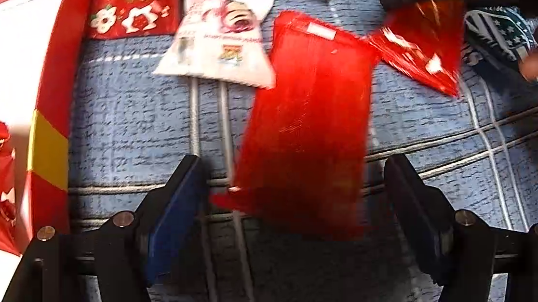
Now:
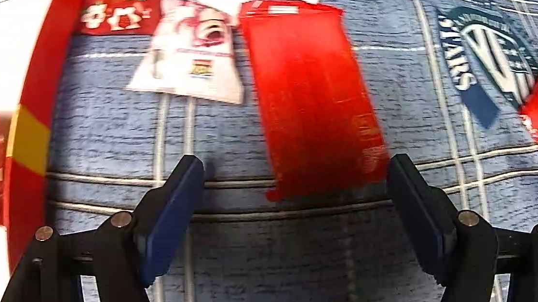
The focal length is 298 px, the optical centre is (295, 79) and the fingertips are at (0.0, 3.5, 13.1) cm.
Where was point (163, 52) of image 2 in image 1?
[191, 39]
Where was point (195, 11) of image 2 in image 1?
[219, 3]
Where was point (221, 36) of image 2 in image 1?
[249, 24]
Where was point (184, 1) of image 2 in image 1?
out of view
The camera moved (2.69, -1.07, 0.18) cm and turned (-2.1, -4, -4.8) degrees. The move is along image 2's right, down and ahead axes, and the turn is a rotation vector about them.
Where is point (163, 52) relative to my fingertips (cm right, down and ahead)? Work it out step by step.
Same point in image 1: (191, 39)
Lens distortion: too large to triangulate
Estimated depth ~ 13.8 cm
Right of the camera ~ -6.5 cm
Down from the camera ~ -1.4 cm
From the fingertips = (right, down, depth) - fingertips = (-6.5, -1.4, 13.8) - (0.0, 3.5, 13.1) = (-6.5, -4.9, 0.7) cm
If I closed now, would that point be between the fingertips? no
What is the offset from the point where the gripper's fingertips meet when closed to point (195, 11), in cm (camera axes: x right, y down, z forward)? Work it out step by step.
Same point in image 1: (219, 3)
Lens distortion: small
With the camera's turn undone = (219, 3) rotated by (2.1, 4, 4.8) degrees = (247, -13)
Disparity in x = 247 - 195 = 52 px
Pixels from centre = 247 - 295 = -48 px
Depth = (focal length * move right - pixels from centre * move ahead) / disparity = (298 * 2.69 - (-48) * 0.18) / 52 = (801.62 - (-8.64)) / 52 = 810.26 / 52 = 15.6 cm
Right of the camera ~ -5.6 cm
Down from the camera ~ -3.8 cm
From the fingertips = (right, down, depth) - fingertips = (-5.6, -3.8, 15.6) - (0.0, 3.5, 13.1) = (-5.6, -7.3, 2.5) cm
If I closed now, would that point be between the fingertips? no
